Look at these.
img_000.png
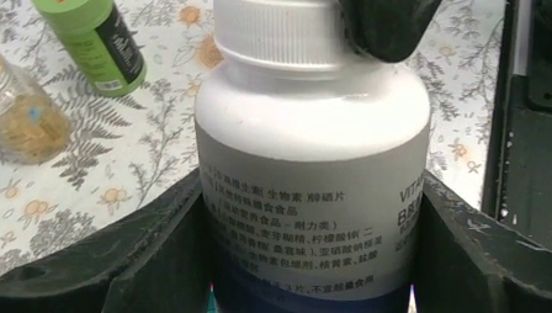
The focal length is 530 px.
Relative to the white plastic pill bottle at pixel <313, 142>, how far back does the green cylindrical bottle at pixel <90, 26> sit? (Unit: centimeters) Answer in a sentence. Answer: Depth difference is 29.2 cm.
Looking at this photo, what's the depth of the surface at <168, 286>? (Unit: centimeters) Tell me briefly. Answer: 9.9 cm.
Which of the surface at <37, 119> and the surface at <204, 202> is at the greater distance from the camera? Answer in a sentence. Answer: That's the surface at <37, 119>.
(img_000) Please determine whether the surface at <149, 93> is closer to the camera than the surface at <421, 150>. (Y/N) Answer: N
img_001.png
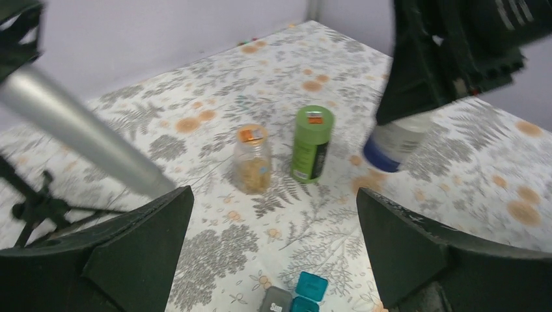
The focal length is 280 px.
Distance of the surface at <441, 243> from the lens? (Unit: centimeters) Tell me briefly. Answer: Maybe 7.6 cm.
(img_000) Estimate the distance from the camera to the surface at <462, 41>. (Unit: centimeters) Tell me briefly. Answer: 44.5 cm from the camera.
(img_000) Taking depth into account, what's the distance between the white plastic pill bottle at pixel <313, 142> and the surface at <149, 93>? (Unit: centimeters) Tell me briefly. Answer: Estimated: 38.5 cm.
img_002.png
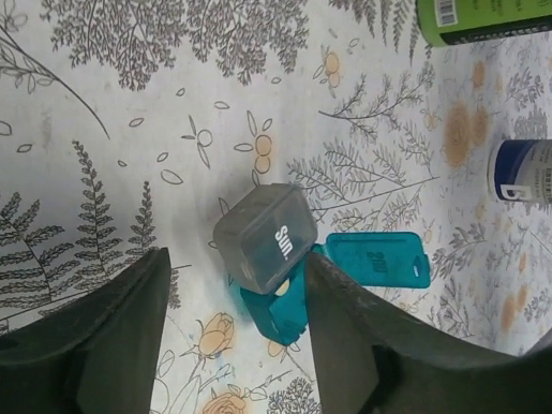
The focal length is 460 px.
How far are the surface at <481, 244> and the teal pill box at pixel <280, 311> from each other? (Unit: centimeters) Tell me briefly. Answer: Around 26.9 cm.
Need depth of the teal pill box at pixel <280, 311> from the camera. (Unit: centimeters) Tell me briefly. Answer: 18.3 cm, roughly.
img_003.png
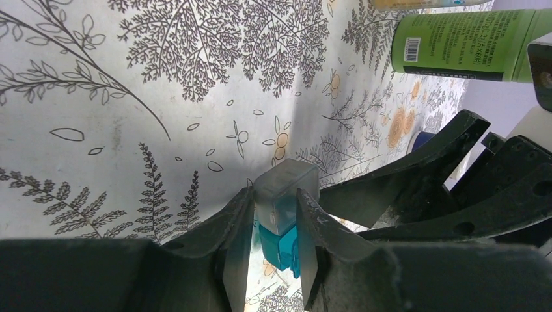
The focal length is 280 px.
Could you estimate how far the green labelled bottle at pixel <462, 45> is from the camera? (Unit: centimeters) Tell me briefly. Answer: Maybe 20.8 cm.
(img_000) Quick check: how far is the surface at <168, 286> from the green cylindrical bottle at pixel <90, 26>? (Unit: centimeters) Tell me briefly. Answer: approx 32.9 cm
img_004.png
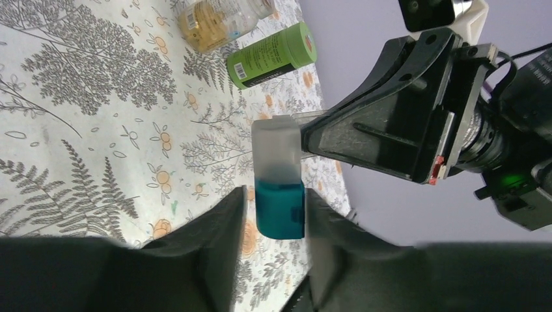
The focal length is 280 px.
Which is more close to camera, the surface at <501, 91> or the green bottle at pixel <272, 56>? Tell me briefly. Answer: Should be the surface at <501, 91>.
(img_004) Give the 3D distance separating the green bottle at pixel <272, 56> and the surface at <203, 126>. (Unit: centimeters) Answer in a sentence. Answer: They're about 12.0 cm apart.
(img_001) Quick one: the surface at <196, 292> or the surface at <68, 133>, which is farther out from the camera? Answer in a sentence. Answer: The surface at <196, 292> is further away.
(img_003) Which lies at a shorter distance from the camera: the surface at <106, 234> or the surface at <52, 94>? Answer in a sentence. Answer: I'd say the surface at <52, 94>.
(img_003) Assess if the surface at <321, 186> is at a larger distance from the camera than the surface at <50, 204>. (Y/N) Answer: Y
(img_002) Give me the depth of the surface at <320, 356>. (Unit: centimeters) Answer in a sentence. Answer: The camera is 11.7 cm from the surface at <320, 356>.
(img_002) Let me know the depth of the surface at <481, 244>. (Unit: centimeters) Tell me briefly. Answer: Close to 39.3 cm.
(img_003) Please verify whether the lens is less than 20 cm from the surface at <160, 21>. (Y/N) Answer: Y
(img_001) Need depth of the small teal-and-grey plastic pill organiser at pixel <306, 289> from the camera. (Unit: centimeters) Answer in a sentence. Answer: It's about 27.6 cm away.
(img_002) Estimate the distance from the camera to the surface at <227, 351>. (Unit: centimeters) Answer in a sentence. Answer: The depth is 19.2 cm.
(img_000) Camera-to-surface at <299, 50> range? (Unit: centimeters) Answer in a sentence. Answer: The surface at <299, 50> sits about 8.9 cm away.
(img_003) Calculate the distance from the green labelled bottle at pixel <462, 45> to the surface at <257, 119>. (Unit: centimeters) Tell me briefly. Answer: 17.5 cm or so.
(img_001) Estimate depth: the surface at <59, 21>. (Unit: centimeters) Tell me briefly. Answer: About 44.9 cm.
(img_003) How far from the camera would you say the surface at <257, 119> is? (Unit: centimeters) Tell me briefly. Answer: Roughly 14.5 cm.
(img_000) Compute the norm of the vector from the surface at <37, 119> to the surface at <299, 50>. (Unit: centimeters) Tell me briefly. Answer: Roughly 36.1 cm.
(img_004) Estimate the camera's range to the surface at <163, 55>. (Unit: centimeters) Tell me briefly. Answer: About 26.7 cm from the camera.
